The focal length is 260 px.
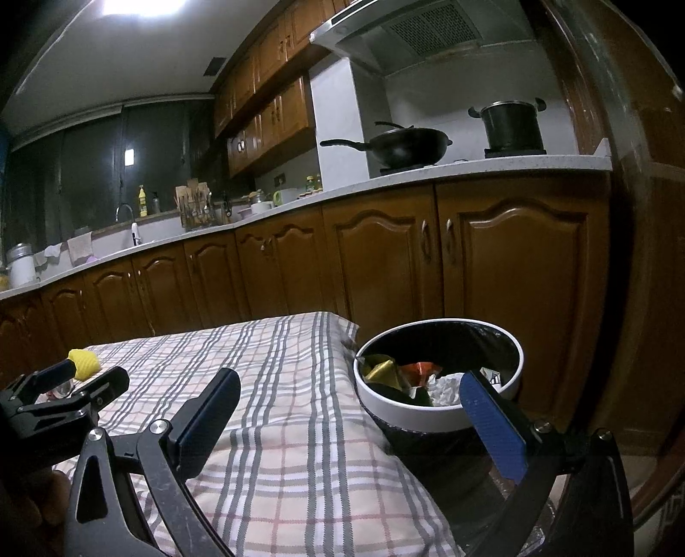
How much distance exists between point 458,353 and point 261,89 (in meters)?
1.863

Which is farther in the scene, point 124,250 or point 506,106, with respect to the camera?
point 124,250

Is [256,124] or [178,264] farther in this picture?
[256,124]

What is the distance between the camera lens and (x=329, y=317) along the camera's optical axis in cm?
56.9

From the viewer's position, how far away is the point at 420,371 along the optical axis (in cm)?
34.0

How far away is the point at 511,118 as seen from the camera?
562 millimetres

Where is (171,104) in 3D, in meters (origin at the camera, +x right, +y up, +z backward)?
(-1.676, 1.816, -1.591)

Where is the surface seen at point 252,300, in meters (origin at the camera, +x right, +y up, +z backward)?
(-0.620, -0.042, -1.659)

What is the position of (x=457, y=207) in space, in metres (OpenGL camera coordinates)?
(0.281, 0.220, -0.601)

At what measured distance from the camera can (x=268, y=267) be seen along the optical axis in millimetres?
1377

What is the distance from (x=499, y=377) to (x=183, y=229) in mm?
2156

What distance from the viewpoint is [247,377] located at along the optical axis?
34.3 cm

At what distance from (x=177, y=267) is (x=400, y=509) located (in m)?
1.660

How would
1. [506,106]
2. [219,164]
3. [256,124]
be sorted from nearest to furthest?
1. [506,106]
2. [256,124]
3. [219,164]

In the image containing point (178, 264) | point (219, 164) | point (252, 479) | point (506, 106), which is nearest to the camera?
point (252, 479)

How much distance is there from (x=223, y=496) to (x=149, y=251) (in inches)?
61.89

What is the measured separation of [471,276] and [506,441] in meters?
0.637

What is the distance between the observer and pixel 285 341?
44.3cm

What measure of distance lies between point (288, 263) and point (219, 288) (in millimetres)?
665

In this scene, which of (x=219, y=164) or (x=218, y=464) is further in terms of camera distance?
(x=219, y=164)

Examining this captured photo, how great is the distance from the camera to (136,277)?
1.179 m

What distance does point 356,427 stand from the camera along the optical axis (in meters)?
0.224

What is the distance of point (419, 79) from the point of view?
3.285 ft
